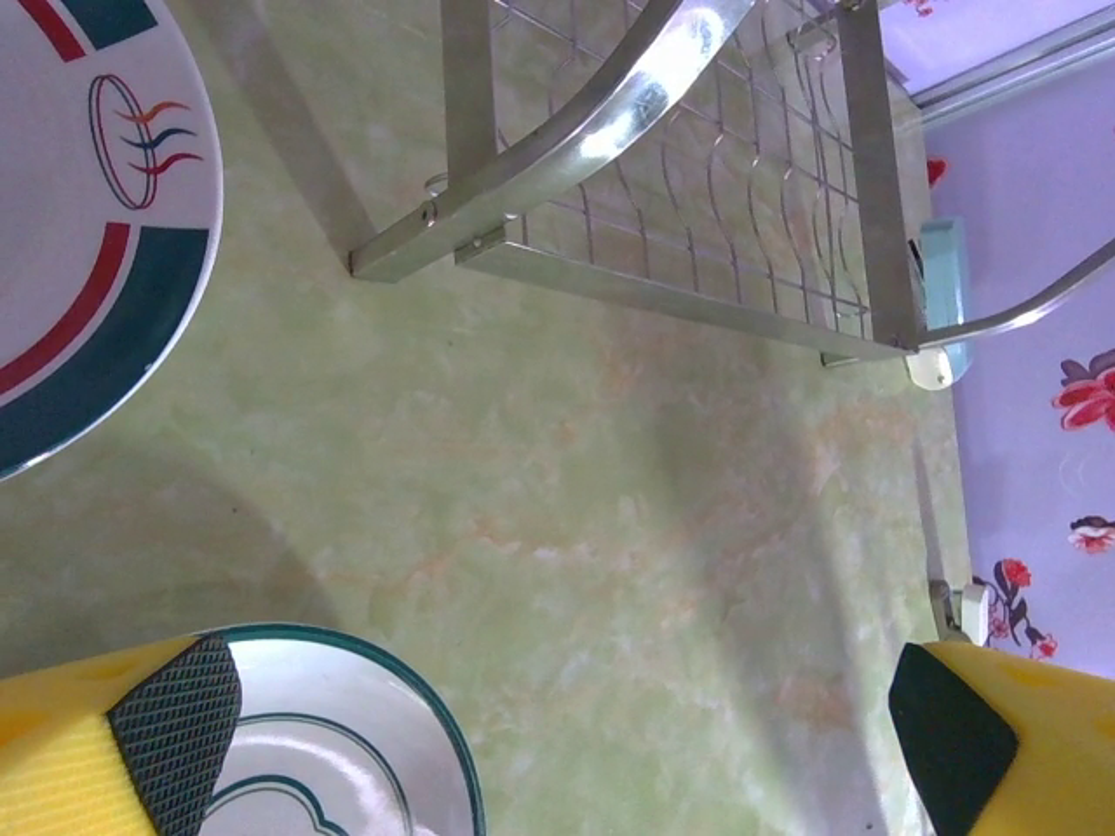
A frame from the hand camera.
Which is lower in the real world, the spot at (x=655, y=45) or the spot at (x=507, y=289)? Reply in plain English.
The spot at (x=507, y=289) is lower.
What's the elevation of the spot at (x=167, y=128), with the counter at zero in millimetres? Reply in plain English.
It's 19 mm up.
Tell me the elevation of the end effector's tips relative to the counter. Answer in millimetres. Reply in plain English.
I'd estimate 167 mm.
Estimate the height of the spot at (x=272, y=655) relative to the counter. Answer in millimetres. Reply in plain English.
Its height is 16 mm.
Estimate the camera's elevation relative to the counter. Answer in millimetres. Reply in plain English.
It's 240 mm up.
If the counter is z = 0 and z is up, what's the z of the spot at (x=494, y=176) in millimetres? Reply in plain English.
Its height is 91 mm.
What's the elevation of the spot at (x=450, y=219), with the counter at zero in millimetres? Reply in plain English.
Its height is 66 mm.
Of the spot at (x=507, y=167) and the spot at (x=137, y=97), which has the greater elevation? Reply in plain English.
It's the spot at (x=507, y=167).
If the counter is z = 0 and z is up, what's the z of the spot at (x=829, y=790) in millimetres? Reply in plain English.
Its height is 0 mm.
